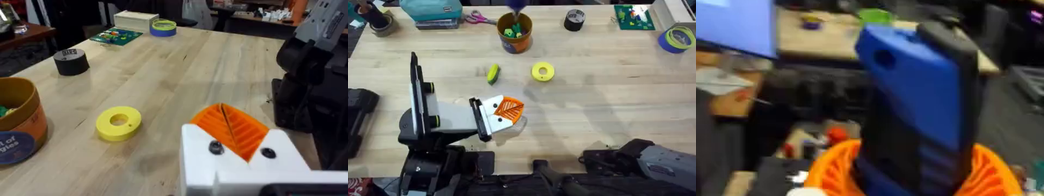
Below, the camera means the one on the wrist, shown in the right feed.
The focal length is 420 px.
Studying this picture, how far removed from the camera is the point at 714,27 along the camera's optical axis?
1.69 m

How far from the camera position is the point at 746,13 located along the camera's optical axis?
1.59 metres

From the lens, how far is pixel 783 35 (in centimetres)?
266.3

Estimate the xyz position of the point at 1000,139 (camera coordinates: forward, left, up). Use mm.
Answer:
(3502, -1103, -352)

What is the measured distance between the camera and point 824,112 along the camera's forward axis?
3.04 m

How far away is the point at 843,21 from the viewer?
315.2cm

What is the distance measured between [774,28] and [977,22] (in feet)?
17.37

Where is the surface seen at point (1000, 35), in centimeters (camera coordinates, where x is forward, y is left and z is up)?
(564.8, -174.8, 83.9)

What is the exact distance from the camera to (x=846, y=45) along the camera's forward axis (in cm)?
261.3

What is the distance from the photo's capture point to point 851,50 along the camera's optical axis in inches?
99.60

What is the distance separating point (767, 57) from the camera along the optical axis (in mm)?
1617

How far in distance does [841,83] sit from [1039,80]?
2.42 metres

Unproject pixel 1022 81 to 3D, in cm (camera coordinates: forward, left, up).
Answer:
(463.5, -169.6, 18.3)

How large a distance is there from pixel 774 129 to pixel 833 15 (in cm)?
114.2

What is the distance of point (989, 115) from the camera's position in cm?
395.9

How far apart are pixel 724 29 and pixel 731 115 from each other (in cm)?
34.1

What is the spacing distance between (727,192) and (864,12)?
2.14 metres
